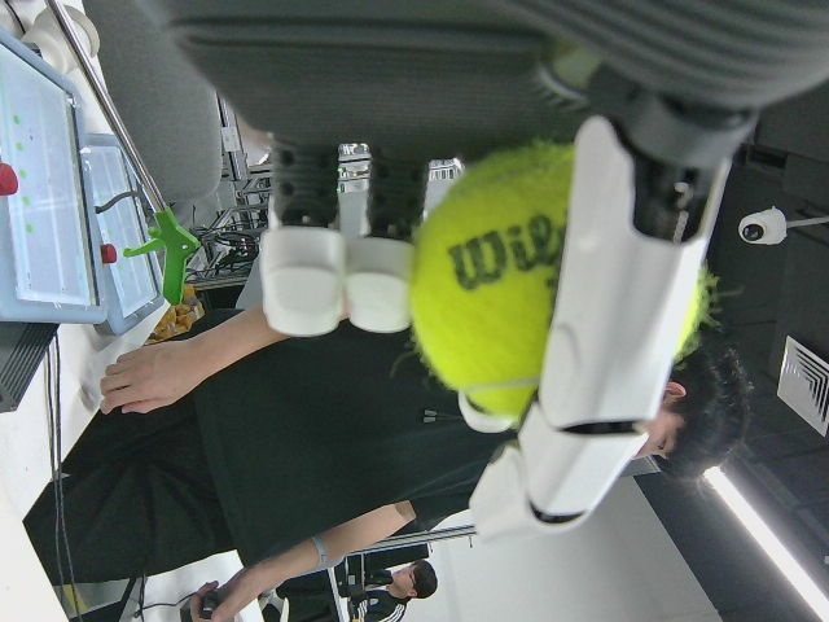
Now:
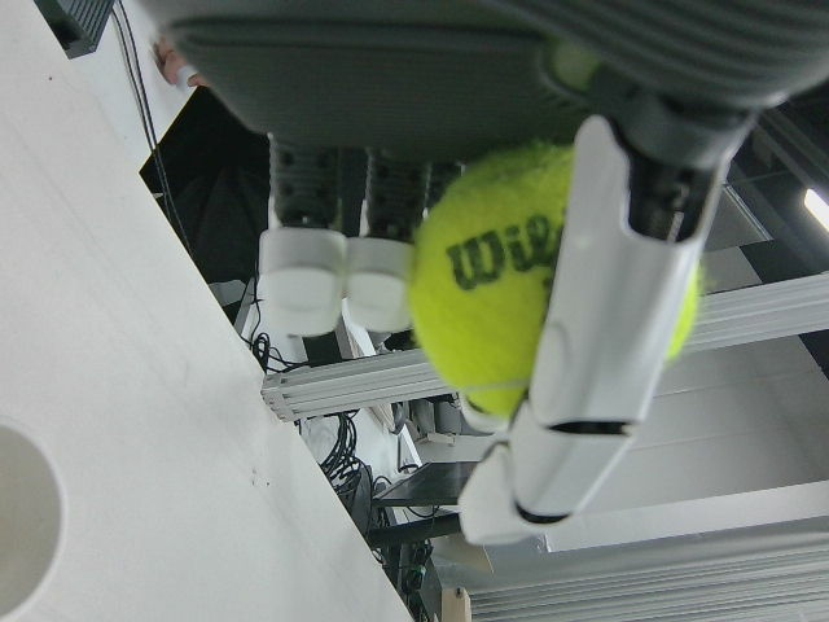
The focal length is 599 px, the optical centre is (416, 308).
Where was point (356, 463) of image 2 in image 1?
out of view
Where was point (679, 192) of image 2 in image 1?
on the gripper
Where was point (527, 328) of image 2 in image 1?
moved
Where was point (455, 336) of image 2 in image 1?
moved
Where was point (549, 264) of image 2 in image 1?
moved
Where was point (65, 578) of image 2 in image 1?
out of view
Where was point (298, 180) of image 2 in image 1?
moved
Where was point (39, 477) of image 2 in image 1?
out of view
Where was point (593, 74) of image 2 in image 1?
on the gripper
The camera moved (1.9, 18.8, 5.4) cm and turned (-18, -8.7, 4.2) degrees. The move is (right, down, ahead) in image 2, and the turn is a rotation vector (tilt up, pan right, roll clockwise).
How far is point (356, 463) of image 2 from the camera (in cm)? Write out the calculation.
In image 1: out of view, so can't triangulate
Depth by eye ≈ 111.8 cm
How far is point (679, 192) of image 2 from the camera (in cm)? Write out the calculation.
In image 1: it moves with the camera, so can't triangulate
Depth by eye ≈ 7.5 cm
